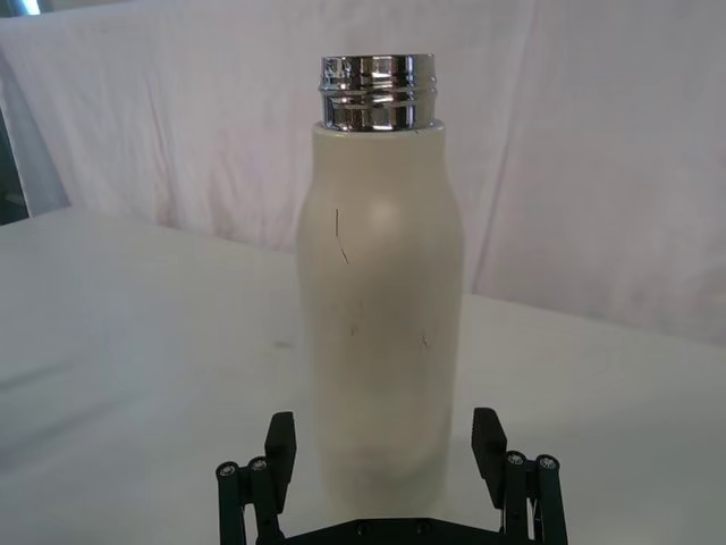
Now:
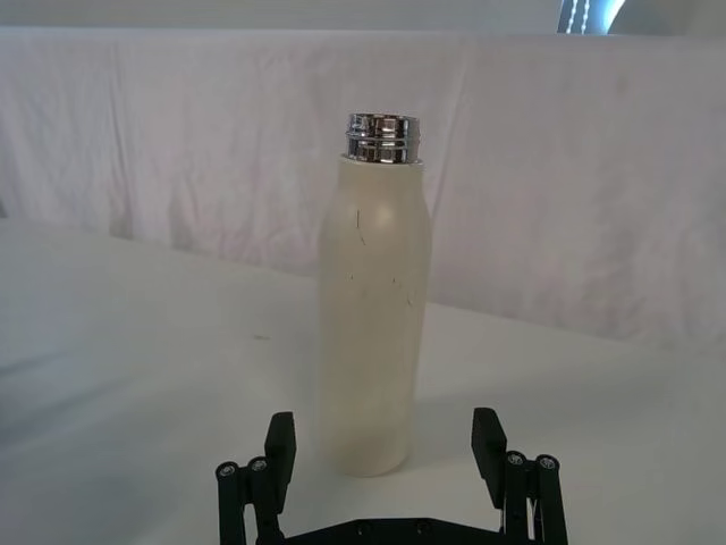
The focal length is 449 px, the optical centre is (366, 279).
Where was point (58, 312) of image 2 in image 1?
[81, 312]
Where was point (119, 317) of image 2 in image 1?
[140, 317]
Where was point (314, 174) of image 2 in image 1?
hidden
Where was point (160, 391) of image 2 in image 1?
[161, 413]
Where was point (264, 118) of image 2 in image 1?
[298, 86]
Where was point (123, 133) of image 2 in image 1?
[160, 114]
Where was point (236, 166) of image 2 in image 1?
[272, 143]
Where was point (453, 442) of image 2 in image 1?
hidden
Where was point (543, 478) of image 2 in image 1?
on the gripper
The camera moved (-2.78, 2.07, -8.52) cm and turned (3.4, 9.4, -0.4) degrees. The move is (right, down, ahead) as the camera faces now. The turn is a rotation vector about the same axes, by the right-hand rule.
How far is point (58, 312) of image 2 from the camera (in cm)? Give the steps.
In image 1: (81, 312)
Lens distortion: small
Without the rotation = (81, 312) rotated by (-3.4, -9.4, 0.4) degrees = (-38, 343)
Disparity in x = -38 - 58 = -96 px
Pixels from centre = -38 - 366 = -404 px
Depth = (focal length × move right - pixels from centre × move ahead) / disparity = (449 × (-2.78) - (-404) × (-8.52)) / (-96) = (-1248.22 - 3442.08) / (-96) = -4690.3 / (-96) = 48.9 cm
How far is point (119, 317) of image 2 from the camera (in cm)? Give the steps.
In image 1: (140, 317)
Lens distortion: small
Without the rotation = (140, 317) rotated by (-3.4, -9.4, 0.4) degrees = (36, 348)
Disparity in x = 36 - 119 = -83 px
Pixels from centre = 36 - 366 = -330 px
Depth = (focal length × move right - pixels from centre × move ahead) / disparity = (449 × (-2.78) - (-330) × (-8.52)) / (-83) = (-1248.22 - 2811.6) / (-83) = -4059.82 / (-83) = 48.9 cm
